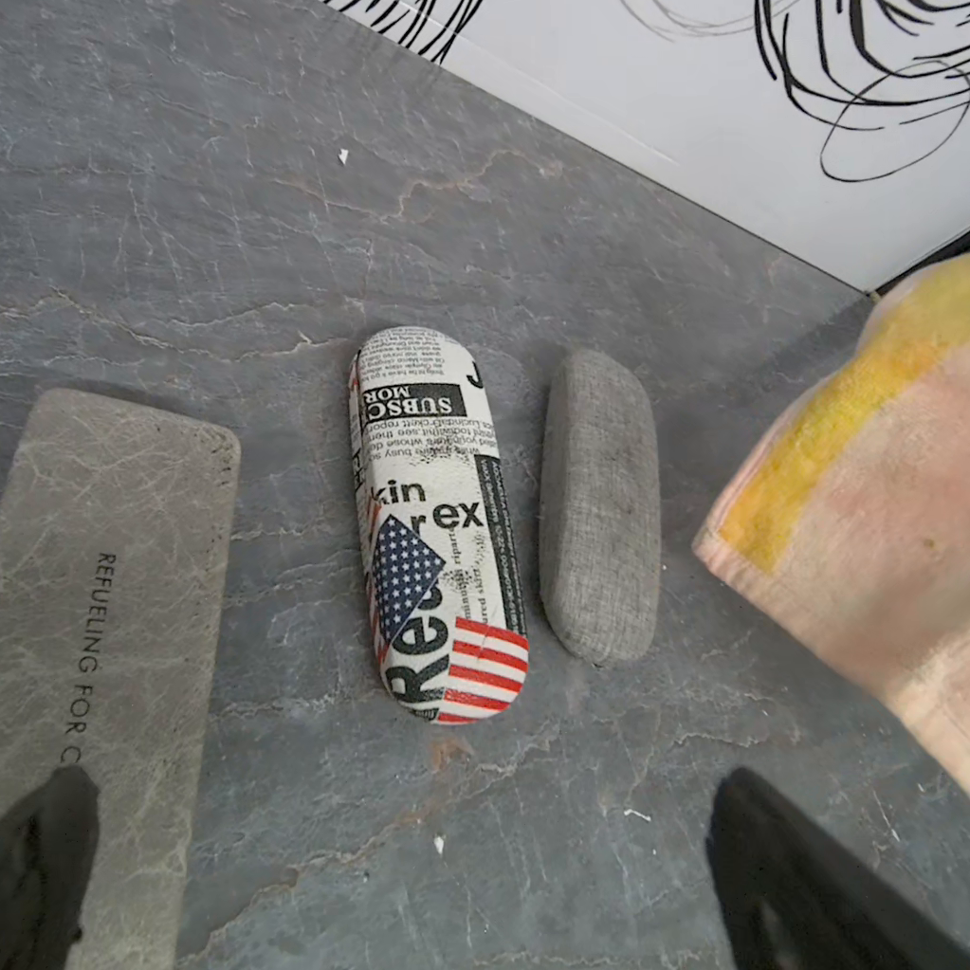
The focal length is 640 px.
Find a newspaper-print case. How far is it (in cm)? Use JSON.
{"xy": [440, 532], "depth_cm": 25.1}
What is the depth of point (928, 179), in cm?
63.7
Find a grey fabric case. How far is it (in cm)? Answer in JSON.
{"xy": [599, 503], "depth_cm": 30.1}
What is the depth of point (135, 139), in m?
0.303
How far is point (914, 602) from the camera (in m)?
0.266
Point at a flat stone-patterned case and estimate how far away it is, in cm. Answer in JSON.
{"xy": [94, 621], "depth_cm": 18.1}
